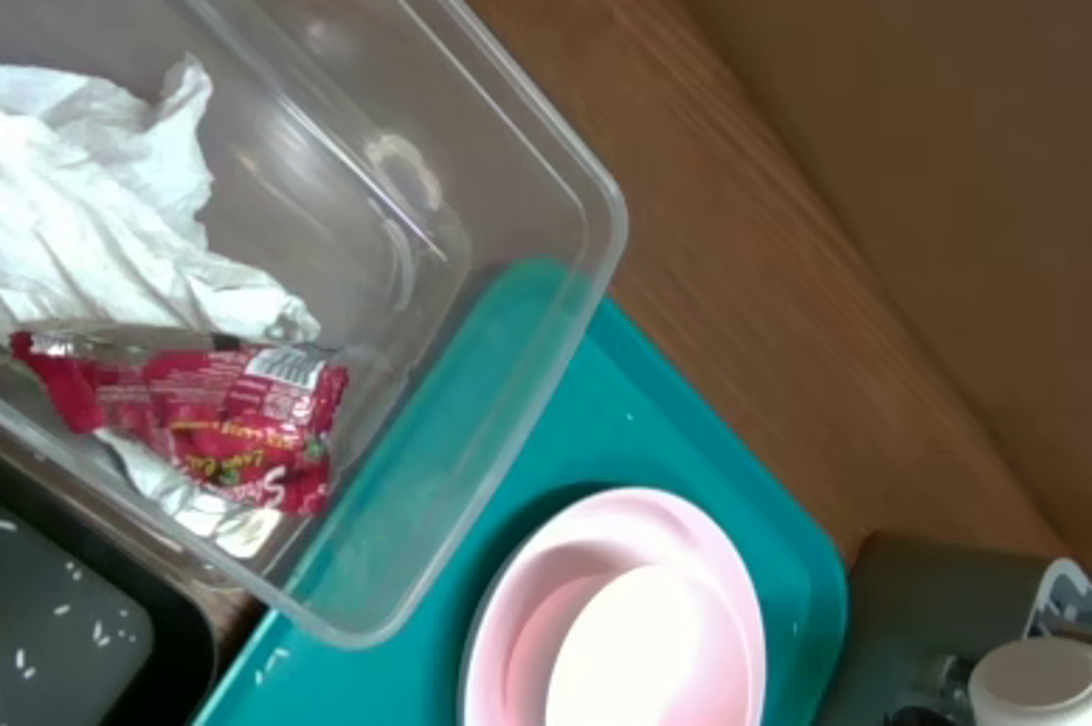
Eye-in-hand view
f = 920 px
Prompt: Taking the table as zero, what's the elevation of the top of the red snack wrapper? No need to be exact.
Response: 63 mm.

